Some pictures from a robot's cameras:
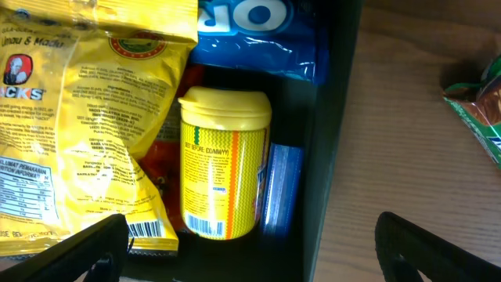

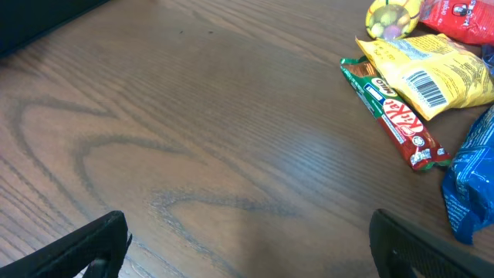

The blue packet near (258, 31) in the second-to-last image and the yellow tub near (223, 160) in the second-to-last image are 7.4 centimeters apart.
